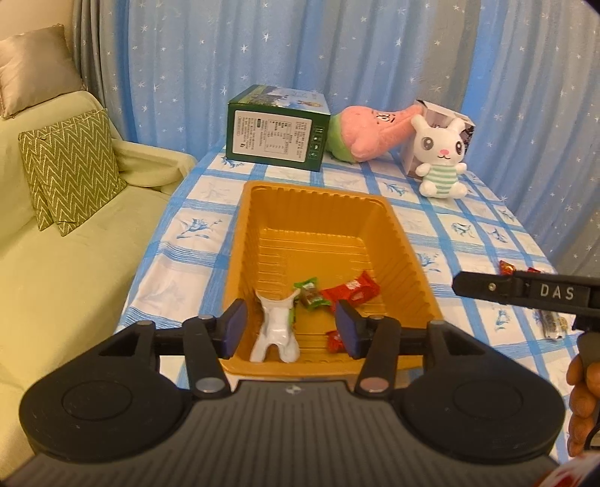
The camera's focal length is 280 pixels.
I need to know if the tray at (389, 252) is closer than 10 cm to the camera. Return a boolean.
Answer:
False
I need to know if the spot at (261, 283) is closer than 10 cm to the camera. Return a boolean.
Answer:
False
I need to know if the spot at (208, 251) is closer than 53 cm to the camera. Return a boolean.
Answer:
True
